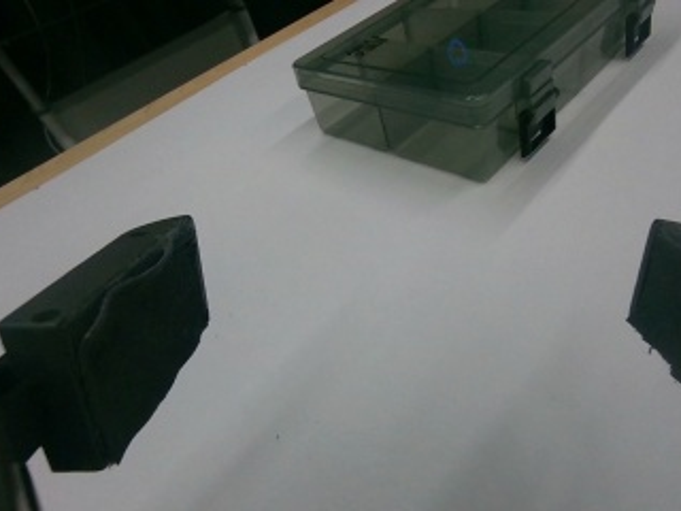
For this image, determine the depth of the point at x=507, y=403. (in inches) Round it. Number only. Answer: 6
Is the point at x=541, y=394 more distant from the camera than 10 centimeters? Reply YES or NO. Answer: YES
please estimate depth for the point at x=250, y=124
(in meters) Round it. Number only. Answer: 0.35
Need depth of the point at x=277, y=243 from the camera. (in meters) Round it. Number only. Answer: 0.24
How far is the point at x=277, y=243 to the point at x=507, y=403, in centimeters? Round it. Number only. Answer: 14
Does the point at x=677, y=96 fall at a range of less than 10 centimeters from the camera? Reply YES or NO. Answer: NO
